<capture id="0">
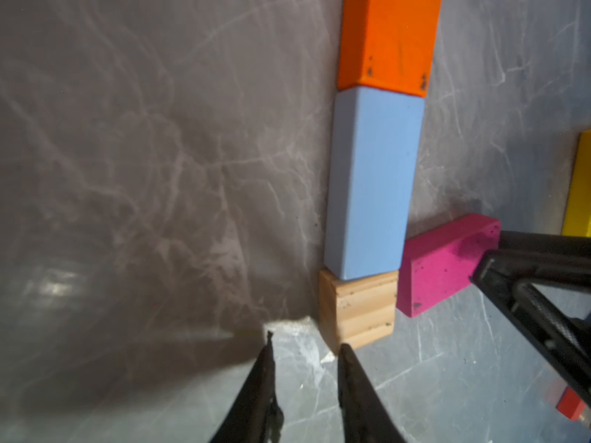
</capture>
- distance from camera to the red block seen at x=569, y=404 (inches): 11.3
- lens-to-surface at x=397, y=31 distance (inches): 2.9
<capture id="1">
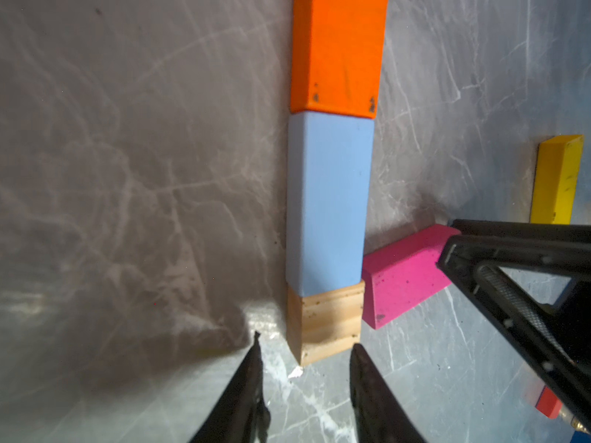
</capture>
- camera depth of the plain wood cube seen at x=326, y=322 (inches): 3.9
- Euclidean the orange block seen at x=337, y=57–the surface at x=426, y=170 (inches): 3.0
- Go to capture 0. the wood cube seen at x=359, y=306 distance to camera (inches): 3.8
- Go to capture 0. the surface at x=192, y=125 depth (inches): 2.8
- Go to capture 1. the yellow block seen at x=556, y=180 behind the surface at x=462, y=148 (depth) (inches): 1.2
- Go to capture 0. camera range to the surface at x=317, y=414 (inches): 4.9
